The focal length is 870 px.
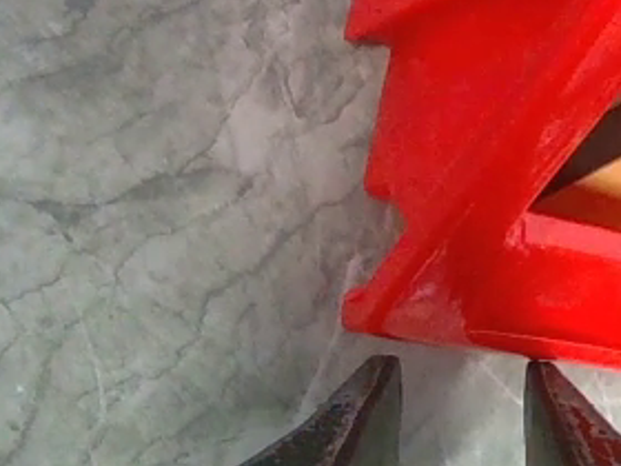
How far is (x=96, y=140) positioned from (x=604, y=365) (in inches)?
3.50

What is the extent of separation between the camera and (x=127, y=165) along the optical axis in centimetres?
14.3

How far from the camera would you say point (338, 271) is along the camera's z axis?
156mm

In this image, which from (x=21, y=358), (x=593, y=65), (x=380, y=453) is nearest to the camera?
(x=593, y=65)

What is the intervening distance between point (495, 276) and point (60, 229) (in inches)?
2.60

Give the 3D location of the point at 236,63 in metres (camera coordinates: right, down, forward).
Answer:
(-0.012, -0.028, 0.150)

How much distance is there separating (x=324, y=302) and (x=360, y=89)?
0.039 meters

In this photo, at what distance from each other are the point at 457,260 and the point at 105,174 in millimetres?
58

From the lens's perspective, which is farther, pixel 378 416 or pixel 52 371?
pixel 52 371

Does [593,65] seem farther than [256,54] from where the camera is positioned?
No

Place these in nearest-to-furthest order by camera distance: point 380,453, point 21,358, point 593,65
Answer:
point 593,65 → point 380,453 → point 21,358

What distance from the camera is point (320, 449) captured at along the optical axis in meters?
0.100

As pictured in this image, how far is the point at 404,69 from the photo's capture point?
0.145 metres

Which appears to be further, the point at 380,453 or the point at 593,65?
the point at 380,453

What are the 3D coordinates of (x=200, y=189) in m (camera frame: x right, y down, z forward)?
(-0.017, -0.007, 0.147)

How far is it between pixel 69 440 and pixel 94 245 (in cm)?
3.0

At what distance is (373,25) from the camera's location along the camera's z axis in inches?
5.69

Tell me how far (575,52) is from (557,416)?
4.7cm

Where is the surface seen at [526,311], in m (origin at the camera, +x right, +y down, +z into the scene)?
(0.032, 0.012, 0.127)

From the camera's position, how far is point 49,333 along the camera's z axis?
0.138 m

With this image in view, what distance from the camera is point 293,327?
6.01 inches

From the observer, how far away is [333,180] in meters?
0.156

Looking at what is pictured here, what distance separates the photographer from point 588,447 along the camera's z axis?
0.096 metres
